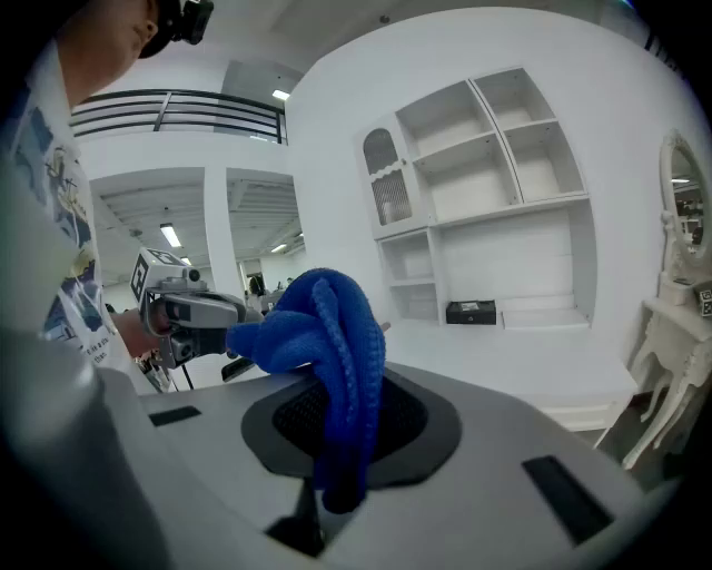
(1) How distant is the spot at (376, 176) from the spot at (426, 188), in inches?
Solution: 10.5in
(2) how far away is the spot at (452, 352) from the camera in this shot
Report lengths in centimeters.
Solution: 56.3cm
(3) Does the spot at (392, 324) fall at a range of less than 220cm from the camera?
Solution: yep
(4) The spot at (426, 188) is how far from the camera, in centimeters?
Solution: 77.2cm
